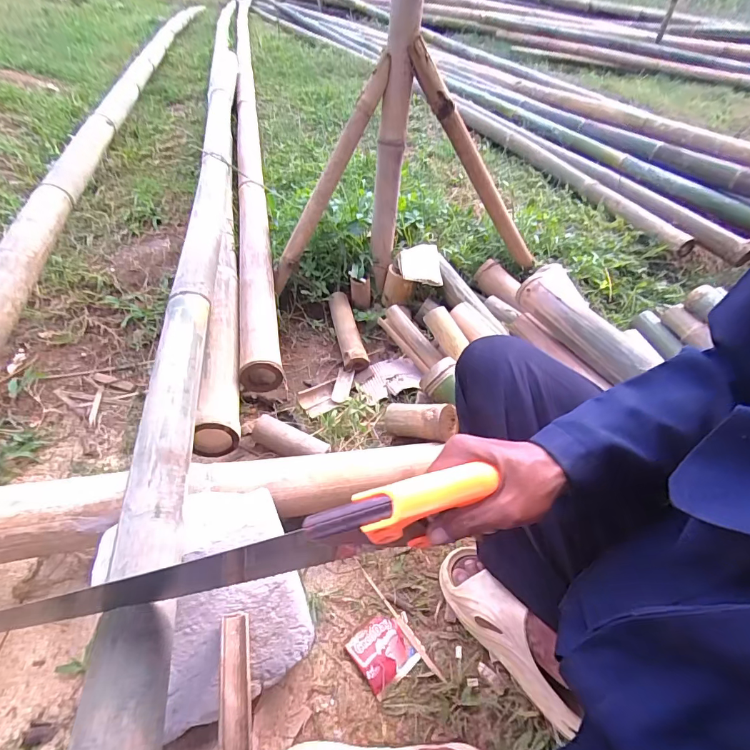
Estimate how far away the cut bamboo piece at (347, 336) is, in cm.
96.5
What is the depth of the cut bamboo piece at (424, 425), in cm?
75.0
